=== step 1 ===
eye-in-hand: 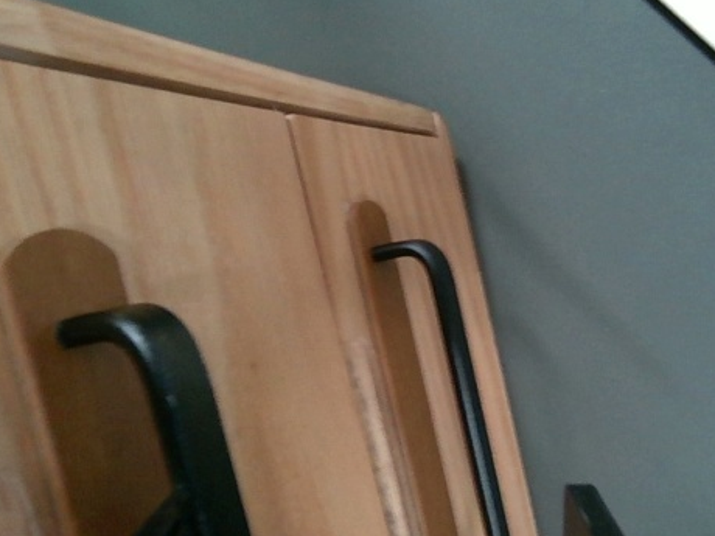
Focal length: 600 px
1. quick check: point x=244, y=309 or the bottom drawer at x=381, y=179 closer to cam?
point x=244, y=309
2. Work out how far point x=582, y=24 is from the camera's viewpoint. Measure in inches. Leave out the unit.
13.2
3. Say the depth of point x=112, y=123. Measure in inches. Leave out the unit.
6.5
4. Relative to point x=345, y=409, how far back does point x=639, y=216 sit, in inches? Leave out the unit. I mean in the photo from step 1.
4.5
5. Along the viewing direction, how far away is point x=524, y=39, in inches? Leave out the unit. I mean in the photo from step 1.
13.9
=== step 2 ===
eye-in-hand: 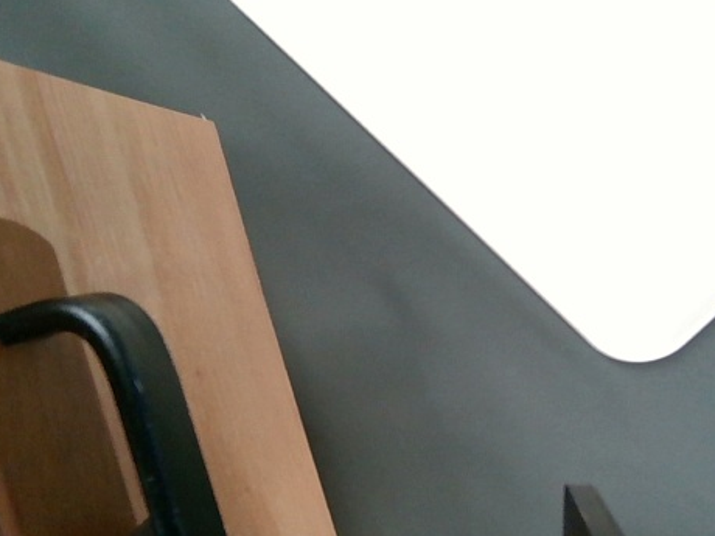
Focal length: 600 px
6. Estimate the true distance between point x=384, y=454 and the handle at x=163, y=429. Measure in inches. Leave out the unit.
12.4
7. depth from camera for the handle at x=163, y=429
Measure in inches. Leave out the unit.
4.5
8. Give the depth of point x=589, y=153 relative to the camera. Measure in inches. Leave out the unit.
13.2
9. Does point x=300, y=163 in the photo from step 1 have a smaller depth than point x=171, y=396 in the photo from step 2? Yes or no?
No.
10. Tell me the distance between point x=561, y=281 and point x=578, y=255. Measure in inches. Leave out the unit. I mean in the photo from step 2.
0.7
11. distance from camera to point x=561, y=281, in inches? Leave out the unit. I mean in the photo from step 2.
13.7
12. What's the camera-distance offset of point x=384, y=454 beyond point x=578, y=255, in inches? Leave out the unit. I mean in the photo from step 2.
2.6
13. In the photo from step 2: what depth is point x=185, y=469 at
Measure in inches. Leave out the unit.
4.5
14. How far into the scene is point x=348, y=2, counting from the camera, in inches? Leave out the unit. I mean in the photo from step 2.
15.1
